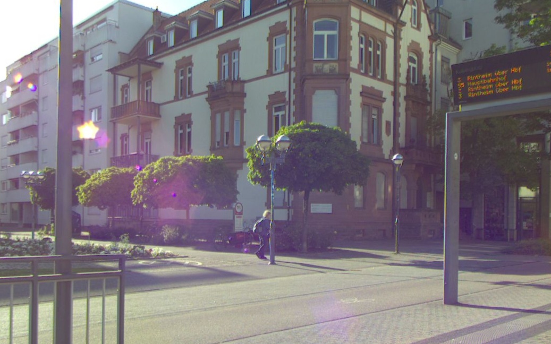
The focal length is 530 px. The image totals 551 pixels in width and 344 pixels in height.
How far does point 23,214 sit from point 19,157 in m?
6.38

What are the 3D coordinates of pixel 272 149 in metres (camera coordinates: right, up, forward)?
(-0.13, 0.80, 20.18)

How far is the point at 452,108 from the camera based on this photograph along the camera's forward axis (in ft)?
27.4

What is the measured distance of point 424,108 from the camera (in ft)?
122

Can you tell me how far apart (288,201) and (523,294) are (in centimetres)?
2247

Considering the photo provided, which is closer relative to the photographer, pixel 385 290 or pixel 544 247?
pixel 385 290

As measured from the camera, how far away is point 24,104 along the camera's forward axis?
59.4 meters

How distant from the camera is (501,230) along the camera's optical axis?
39.0m

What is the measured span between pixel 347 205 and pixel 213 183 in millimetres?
8643

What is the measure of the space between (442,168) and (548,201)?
6.96 metres

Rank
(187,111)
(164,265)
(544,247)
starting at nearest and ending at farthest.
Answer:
(164,265) → (544,247) → (187,111)

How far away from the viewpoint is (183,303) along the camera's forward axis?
8.14 metres

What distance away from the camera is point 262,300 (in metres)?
8.45

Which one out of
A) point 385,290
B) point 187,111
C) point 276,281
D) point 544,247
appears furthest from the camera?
point 187,111

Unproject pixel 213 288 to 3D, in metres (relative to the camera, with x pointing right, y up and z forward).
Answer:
(-1.24, -2.24, 10.35)

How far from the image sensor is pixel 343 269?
48.0 ft

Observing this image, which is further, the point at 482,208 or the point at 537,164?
the point at 482,208

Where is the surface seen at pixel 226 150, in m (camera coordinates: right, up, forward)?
(-3.22, 1.35, 34.16)

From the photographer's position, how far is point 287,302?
801 cm

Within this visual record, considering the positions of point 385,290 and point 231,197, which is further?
point 231,197

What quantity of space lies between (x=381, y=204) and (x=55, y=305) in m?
27.5

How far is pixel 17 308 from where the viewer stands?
7.69 metres

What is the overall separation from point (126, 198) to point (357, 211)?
45.7 ft
